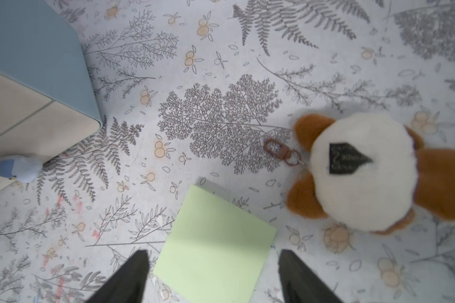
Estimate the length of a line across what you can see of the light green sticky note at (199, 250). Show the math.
Physical size ≈ 8.0 cm
Edge pixels: (168, 236), (258, 276)
Apparent size = √((258 − 168)² + (276 − 236)²) = 98 px
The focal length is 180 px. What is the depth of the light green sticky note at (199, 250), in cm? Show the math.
Depth = focal length × physical size ÷ apparent size = 180 × 8.0 ÷ 98 = 14.7 cm
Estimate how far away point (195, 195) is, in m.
0.16
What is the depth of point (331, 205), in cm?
11.6
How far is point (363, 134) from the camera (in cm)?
11.1
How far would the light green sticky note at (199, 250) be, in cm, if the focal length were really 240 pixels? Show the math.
Depth = focal length × physical size ÷ apparent size = 240 × 8.0 ÷ 98 = 19.6 cm
